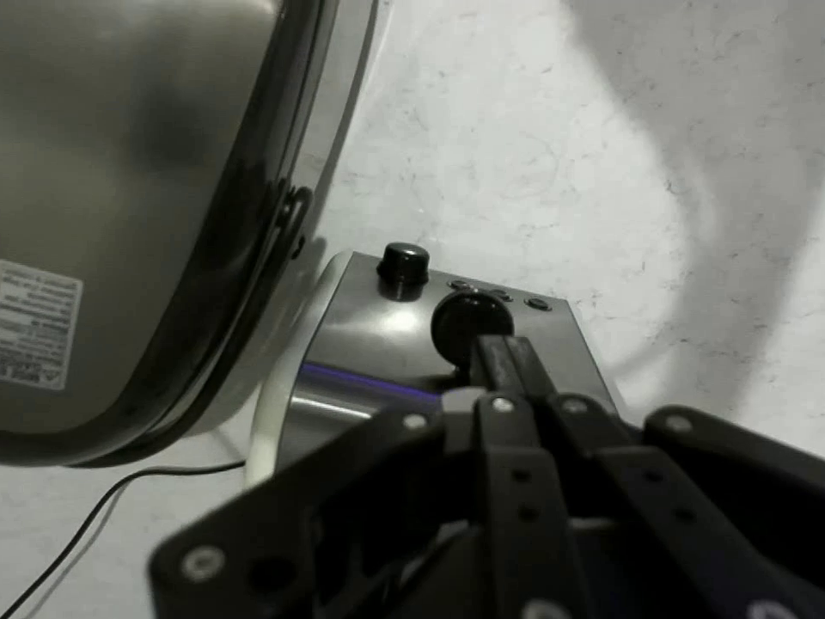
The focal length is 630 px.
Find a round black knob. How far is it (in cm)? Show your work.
Pixel: (405, 263)
Edge pixels: (378, 264), (428, 264)
Size in the image = 428 - 378 = 50 px
Actual size ≈ 2.7 cm
Distance from the camera = focal length × actual size / size in the image = 630 × 2.7 / 50 = 34.0 cm
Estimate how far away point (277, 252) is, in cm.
26.3
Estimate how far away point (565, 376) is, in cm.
26.5
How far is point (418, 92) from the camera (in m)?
0.359
